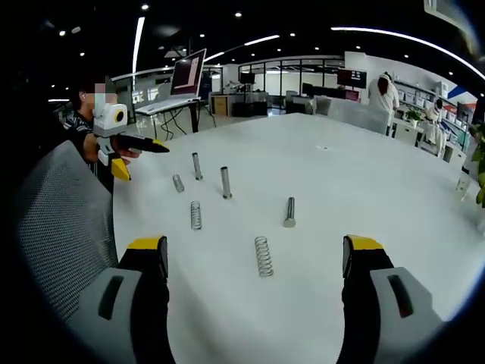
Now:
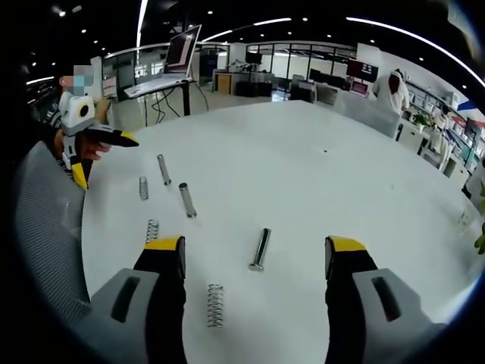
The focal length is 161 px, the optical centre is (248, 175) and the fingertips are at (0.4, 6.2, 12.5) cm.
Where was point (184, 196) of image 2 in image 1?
[224, 177]
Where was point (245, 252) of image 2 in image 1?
[278, 215]
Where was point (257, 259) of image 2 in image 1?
[289, 215]
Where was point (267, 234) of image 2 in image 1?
[292, 201]
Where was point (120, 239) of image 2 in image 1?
[163, 222]
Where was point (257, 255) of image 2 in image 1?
[288, 214]
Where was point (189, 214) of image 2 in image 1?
[225, 195]
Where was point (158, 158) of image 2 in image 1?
[193, 156]
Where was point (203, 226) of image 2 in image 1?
[238, 203]
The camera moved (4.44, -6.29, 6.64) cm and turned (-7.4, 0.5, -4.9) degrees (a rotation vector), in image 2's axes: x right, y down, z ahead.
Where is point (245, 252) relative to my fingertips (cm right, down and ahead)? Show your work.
In image 1: (278, 215)
Lens distortion: too large to triangulate
Depth ≈ 18.8 cm
Right of the camera ≈ -0.4 cm
Down from the camera ≈ 9.8 cm
Offset = (right, down, depth) − fingertips = (-0.4, 9.8, 18.8) − (0.4, 6.2, 12.5) = (-0.8, 3.6, 6.3) cm
Would the fingertips close on that exact spot? no
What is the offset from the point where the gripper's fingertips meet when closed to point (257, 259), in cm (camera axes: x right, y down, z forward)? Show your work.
In image 1: (289, 215)
Lens distortion: too large to triangulate
Depth ≈ 17.3 cm
Right of the camera ≈ 1.0 cm
Down from the camera ≈ 10.1 cm
Offset = (right, down, depth) − fingertips = (1.0, 10.1, 17.3) − (0.4, 6.2, 12.5) = (0.6, 3.9, 4.8) cm
Would the fingertips close on that exact spot? no
